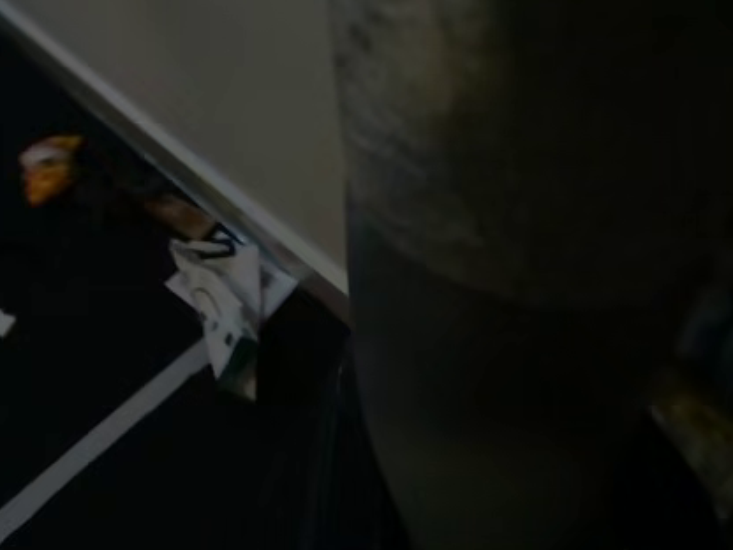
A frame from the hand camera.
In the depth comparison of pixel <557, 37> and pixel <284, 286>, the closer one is pixel <557, 37>.
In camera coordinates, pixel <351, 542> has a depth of 64 mm.
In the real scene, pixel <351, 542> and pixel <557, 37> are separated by 53 mm, point to point.
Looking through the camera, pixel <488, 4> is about 73 mm away.
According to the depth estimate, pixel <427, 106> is 80 mm from the camera.
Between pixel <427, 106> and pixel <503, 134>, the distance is 9 mm.
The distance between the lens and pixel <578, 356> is 68 mm.
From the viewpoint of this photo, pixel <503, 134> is 77 mm away.
